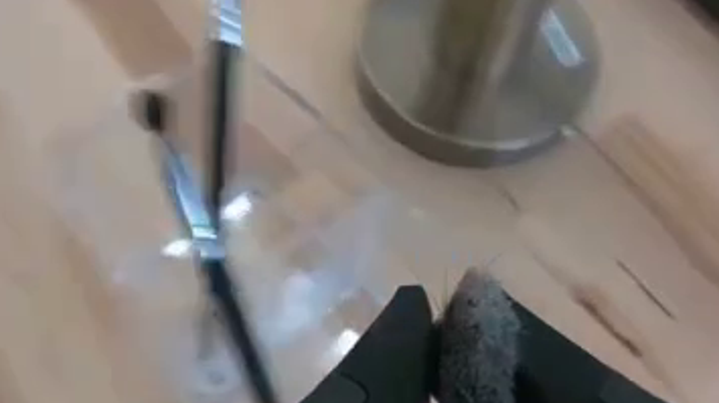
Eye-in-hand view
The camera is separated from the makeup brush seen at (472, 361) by 8 cm.
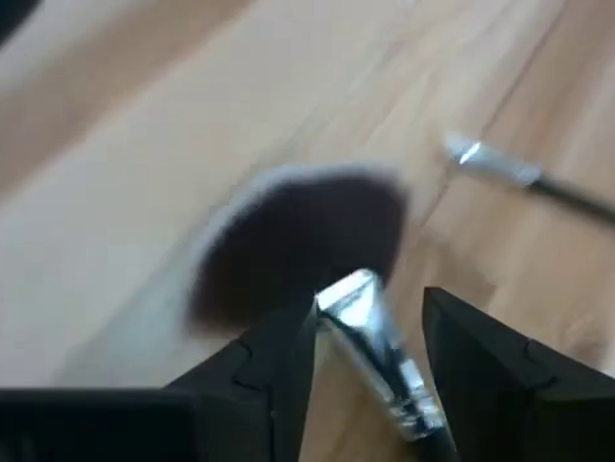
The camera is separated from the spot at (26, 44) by 14 cm.
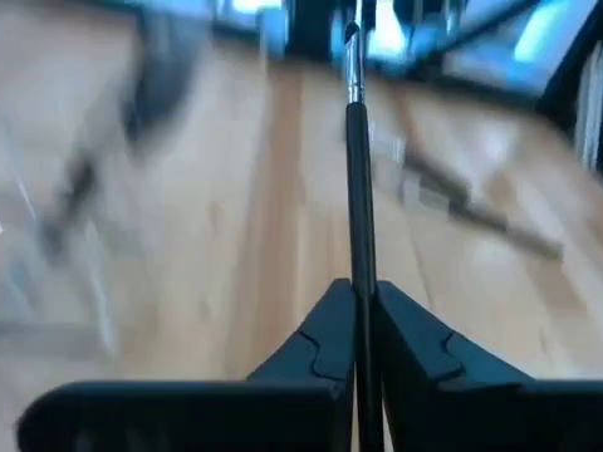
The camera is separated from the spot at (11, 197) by 25 cm.
